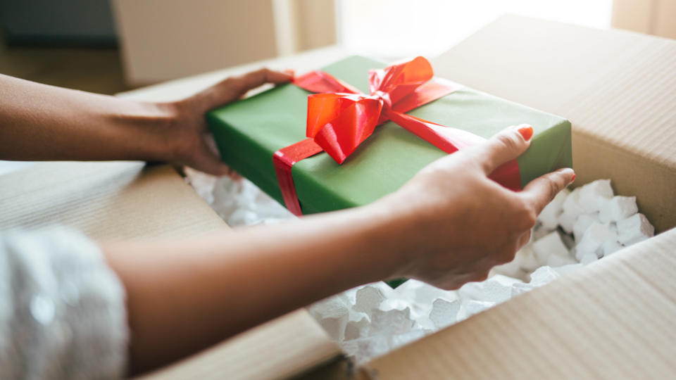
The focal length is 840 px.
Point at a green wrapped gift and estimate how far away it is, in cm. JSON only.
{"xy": [379, 152], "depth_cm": 67.9}
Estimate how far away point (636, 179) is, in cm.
70.2
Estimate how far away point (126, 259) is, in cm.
48.9
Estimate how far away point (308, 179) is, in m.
0.67
